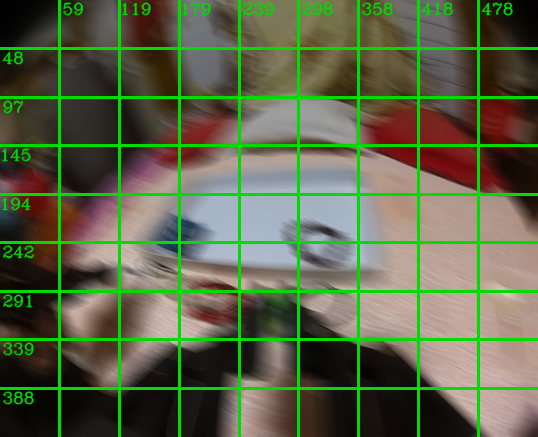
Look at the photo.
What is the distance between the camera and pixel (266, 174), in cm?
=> 37.4 cm.
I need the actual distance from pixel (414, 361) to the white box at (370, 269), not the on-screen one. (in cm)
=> It comes to 10.5 cm.
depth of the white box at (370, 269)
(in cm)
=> Close to 18.7 cm.
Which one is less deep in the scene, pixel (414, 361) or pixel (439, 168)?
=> Pixel (414, 361) is nearer the lens.
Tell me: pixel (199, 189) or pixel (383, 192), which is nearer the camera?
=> Pixel (383, 192) is closer to the camera.
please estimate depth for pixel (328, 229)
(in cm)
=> Roughly 26.5 cm from the viewpoint.
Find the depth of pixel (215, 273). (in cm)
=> Looks like 26.2 cm.
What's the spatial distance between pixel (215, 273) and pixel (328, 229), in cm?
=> About 15.7 cm, straight-line.
